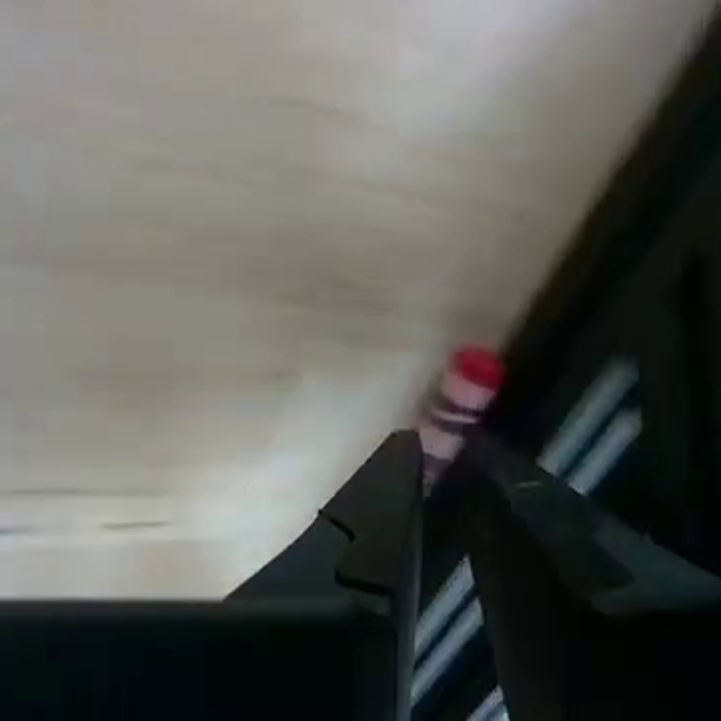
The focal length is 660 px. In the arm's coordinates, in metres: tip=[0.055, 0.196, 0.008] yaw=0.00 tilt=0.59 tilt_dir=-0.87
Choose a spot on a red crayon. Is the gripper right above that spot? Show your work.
Red crayon: pixel (463, 387)
Where the gripper would land: (422, 408)
Gap right in the picture ≈ 0.007 m
Gap up in the picture ≈ 0.005 m
Picture right, in the arm's axes = (cos(yaw), sin(yaw)) = (cos(0.00), sin(0.00)) = (1.000, 0.000)
Picture up, in the arm's axes = (-sin(yaw), cos(yaw)) = (0.000, 1.000)
Move = gap right × picture right + gap up × picture up = 0.007 × (1.000, 0.000) + 0.005 × (0.000, 1.000) = (0.007, 0.005) m
New position = tip + move = (0.055, 0.196) + (0.007, 0.005) = (0.062, 0.201) m
Distance to move = √(0.007² + 0.005²) = 0.009 m
Lined up (within 0.02 m)? 0.009 < 0.02, so yes
